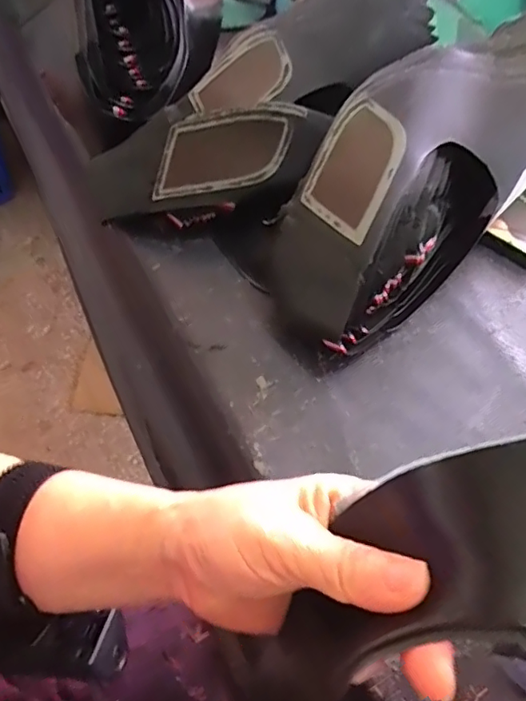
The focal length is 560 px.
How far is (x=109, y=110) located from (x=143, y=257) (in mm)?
116

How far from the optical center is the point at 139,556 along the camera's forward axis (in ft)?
0.707

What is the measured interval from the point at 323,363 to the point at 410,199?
11.4cm

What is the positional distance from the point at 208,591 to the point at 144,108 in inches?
14.38

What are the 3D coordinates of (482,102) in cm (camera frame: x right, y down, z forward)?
(14.5, -16.4, 39.3)

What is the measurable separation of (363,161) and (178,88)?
18.1 cm

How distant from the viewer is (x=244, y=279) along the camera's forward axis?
0.404 meters

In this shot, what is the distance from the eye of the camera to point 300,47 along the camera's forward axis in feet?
1.448

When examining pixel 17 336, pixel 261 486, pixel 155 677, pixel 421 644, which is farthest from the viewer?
pixel 17 336

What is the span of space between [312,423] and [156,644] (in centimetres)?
17.1

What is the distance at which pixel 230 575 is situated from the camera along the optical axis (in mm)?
196

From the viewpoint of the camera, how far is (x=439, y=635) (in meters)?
0.166

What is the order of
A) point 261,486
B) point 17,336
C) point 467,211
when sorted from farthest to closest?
1. point 17,336
2. point 467,211
3. point 261,486

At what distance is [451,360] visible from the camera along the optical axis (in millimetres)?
374

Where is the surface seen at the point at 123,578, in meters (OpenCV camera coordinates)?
(-0.057, 0.093, 0.223)

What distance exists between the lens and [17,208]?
152.3 centimetres

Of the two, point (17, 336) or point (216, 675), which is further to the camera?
point (17, 336)

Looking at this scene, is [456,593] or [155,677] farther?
[155,677]

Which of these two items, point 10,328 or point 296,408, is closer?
point 296,408

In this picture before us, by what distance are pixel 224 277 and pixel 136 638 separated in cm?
24.5

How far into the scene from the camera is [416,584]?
17.3 centimetres

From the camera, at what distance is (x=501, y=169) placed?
39.7 cm

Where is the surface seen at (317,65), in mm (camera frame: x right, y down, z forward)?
(40, -211, 438)
